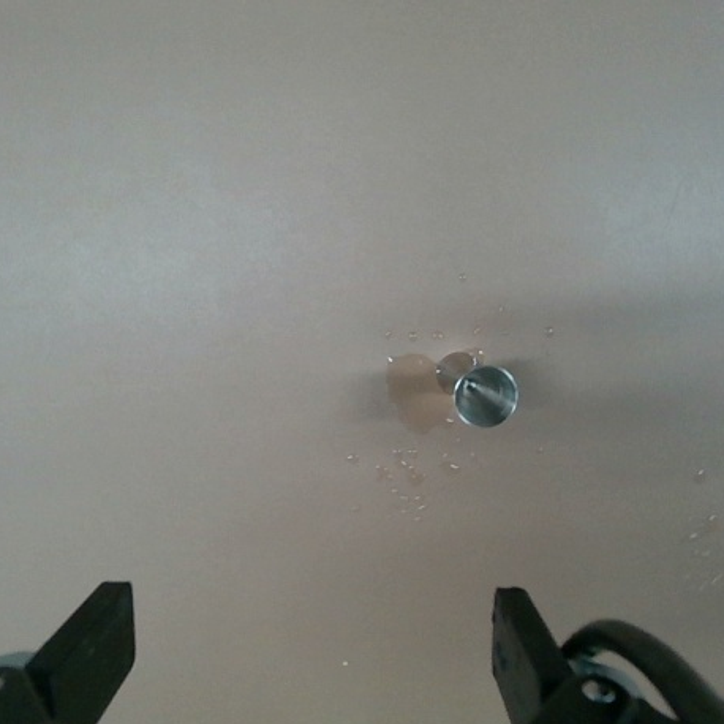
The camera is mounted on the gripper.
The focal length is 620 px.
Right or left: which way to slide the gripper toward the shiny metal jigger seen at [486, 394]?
right
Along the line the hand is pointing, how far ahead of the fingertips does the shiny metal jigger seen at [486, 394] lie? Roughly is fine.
30 cm
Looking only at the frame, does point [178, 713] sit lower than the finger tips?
yes
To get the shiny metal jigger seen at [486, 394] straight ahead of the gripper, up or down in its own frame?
up
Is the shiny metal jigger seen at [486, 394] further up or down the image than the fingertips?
up
